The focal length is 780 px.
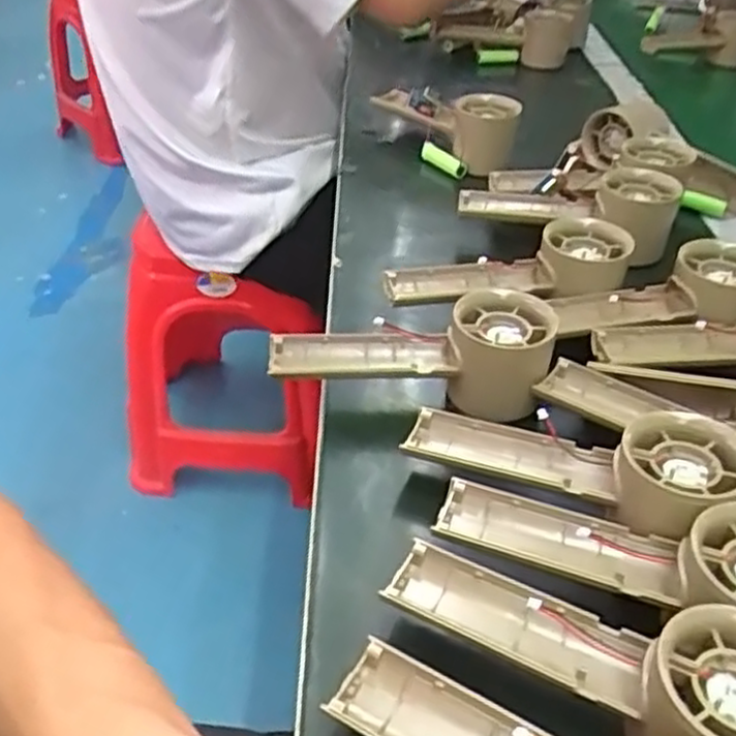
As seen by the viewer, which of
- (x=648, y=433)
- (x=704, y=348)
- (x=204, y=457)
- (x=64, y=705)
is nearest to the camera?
(x=64, y=705)

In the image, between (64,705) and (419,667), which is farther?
(419,667)

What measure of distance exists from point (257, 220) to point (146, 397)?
483mm

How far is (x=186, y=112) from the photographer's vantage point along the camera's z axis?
0.94 meters

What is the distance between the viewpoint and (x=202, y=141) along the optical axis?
97.1 centimetres

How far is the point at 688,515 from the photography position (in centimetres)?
32.5

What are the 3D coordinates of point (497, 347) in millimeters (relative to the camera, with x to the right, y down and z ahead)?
(69, -11, 414)

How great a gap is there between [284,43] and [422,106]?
32.1cm

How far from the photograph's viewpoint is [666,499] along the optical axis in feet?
1.08

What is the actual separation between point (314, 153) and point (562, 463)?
0.72 m

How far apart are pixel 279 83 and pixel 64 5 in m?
1.73

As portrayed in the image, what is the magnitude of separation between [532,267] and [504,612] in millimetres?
261

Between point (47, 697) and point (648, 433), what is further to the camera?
point (648, 433)

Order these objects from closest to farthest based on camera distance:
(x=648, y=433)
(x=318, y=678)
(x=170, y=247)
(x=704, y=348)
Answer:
(x=318, y=678), (x=648, y=433), (x=704, y=348), (x=170, y=247)

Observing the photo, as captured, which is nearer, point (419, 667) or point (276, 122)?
point (419, 667)

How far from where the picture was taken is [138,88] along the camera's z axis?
0.93 m

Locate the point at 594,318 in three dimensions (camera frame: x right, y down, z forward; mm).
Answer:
(139, -30, 479)

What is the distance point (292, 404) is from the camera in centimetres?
133.0

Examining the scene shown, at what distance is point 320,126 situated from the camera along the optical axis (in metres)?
1.03

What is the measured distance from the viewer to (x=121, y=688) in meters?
0.25

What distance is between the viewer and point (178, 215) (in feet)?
3.44

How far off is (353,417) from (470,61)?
0.70m

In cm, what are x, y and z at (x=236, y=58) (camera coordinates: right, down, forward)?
(-17.5, -41.2, 103.9)
